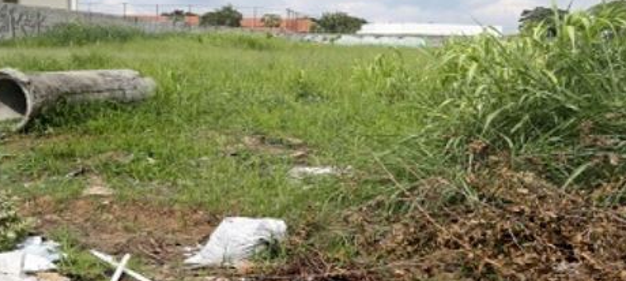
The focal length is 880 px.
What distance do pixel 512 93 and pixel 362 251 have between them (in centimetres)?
167

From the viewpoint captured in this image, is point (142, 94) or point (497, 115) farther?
point (142, 94)

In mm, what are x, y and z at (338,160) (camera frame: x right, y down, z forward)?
(222, 177, 7821)

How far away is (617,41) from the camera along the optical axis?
20.8 ft

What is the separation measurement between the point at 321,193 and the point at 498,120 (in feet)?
4.59

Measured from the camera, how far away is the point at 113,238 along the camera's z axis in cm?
611

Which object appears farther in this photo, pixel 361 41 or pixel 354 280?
pixel 361 41

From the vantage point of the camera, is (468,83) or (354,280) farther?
(468,83)

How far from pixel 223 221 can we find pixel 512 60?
2358mm

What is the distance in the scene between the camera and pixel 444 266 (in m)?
4.96

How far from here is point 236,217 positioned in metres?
6.22

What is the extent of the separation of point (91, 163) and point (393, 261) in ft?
14.4

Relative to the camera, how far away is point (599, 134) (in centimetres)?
555

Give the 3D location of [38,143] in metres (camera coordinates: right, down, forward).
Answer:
(-2.92, 0.04, 9.36)

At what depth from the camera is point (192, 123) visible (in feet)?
34.6

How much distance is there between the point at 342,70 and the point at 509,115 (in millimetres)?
10140

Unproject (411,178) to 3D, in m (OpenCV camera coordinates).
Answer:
(0.66, 0.25, 5.94)

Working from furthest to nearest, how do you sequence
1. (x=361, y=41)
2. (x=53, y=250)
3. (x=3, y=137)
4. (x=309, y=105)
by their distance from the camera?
(x=361, y=41)
(x=309, y=105)
(x=3, y=137)
(x=53, y=250)

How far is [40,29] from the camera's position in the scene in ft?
88.2

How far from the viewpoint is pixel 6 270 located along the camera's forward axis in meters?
5.08

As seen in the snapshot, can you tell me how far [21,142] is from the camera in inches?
376

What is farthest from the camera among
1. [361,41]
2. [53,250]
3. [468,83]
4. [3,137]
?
[361,41]

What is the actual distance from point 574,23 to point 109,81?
605 centimetres
